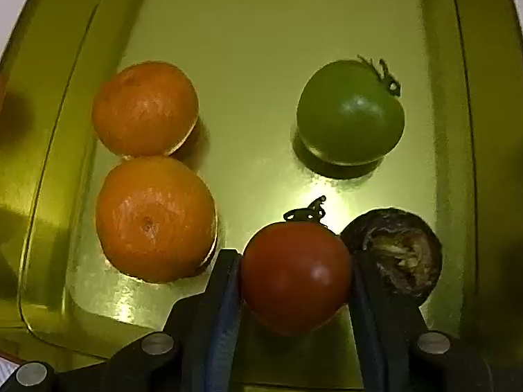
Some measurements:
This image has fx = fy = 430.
The real width of the red tomato at pixel (297,271) is roughly 0.029 meters.
Straight-line distance, the red tomato at pixel (297,271) to the orange fruit at pixel (154,212): 0.047 meters.
Looking through the camera, the orange fruit at pixel (154,212) is about 0.120 meters away.
